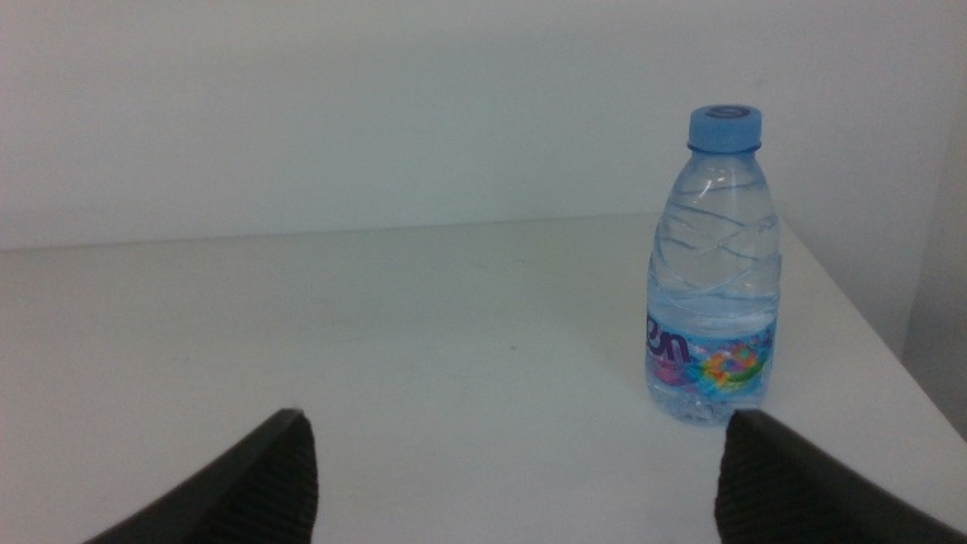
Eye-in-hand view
<question>Would a 4 in forward shift leave the gripper's fingertips beyond the blue cap at (727, 123)?
[A] No
[B] Yes</question>
<answer>[A]</answer>
<question>In this view, is the bottle located to the left of the fingertips?
[A] Yes
[B] No</question>
<answer>[B]</answer>
<question>From the camera's perspective, does the hand sit right or left of the blue cap at (727, 123)?
[A] right
[B] left</question>
<answer>[B]</answer>
<question>To be placed on the bottle, does the blue cap at (727, 123) have to go down or up in the frame?
[A] down
[B] up</question>
<answer>[A]</answer>
<question>Is 4 in forward too short, in the sense that the gripper's fingertips would stop short of the bottle?
[A] Yes
[B] No</question>
<answer>[A]</answer>
